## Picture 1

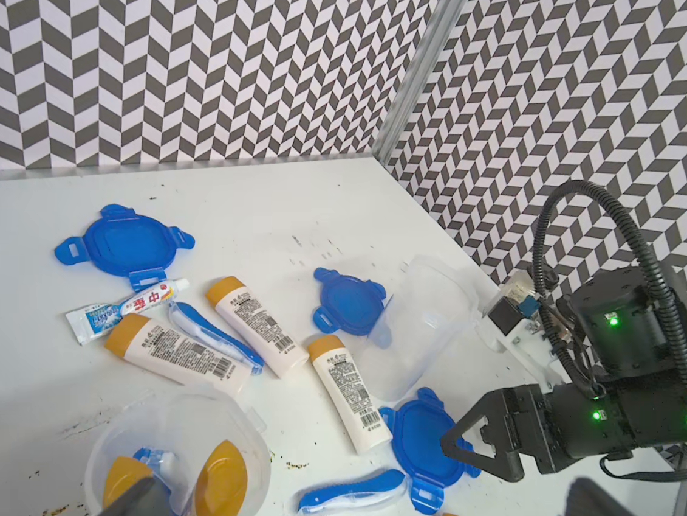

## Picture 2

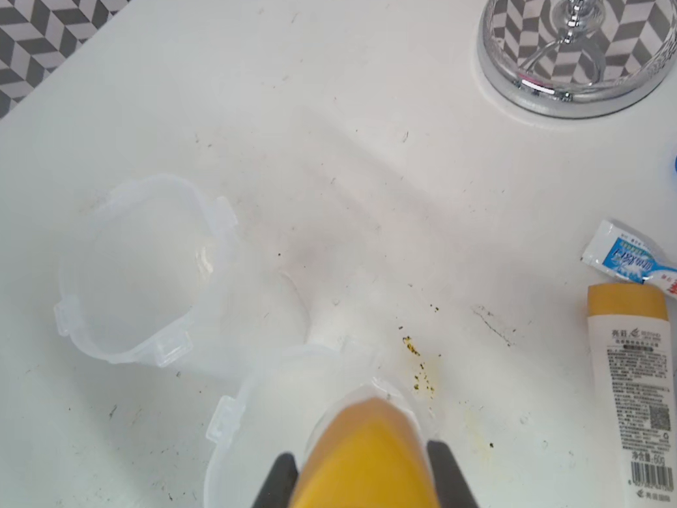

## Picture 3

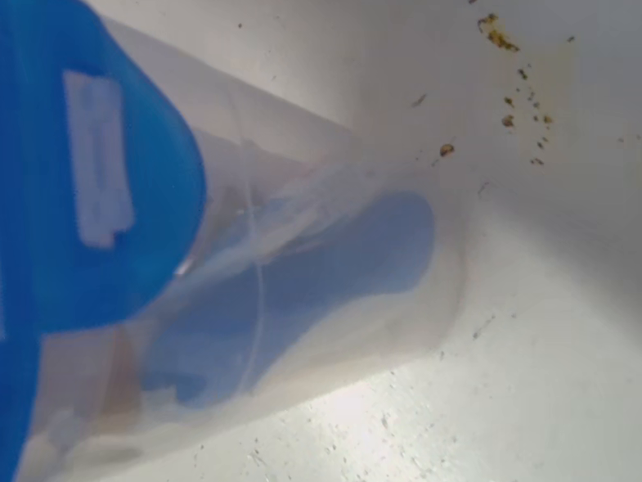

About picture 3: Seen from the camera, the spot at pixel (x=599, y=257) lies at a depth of 154 mm.
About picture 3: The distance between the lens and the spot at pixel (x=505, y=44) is 167 mm.
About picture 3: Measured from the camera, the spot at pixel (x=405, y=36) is 182 mm away.
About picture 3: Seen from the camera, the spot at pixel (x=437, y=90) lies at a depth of 176 mm.
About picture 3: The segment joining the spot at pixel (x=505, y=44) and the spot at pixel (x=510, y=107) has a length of 17 mm.
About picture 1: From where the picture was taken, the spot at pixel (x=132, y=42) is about 460 mm away.
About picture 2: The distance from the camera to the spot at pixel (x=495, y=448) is 266 mm.
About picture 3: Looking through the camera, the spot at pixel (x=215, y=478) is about 212 mm away.
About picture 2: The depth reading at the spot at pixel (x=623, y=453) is 234 mm.
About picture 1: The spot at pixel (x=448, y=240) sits 741 mm from the camera.
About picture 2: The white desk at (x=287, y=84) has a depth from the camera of 393 mm.
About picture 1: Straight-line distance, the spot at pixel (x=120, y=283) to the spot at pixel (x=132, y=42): 256 mm.
